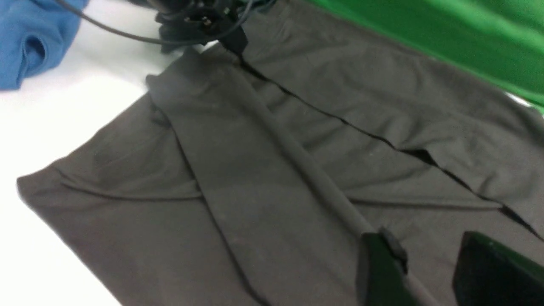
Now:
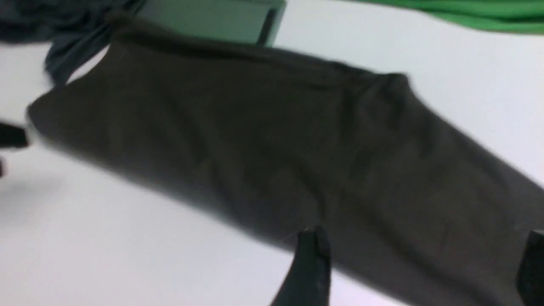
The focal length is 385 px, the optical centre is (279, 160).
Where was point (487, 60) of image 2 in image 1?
out of view
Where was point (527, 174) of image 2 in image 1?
out of view
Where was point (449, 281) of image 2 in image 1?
out of view
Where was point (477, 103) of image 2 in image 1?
out of view
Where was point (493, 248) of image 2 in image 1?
out of view
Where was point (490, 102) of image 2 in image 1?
out of view
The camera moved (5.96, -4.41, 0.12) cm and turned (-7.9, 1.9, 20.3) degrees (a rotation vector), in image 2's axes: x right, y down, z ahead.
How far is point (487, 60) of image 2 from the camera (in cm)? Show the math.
Match in image 1: out of view, so can't triangulate
Depth by eye ≈ 44.2 cm
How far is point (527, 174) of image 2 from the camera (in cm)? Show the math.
Match in image 1: out of view, so can't triangulate
Depth by eye ≈ 38.5 cm
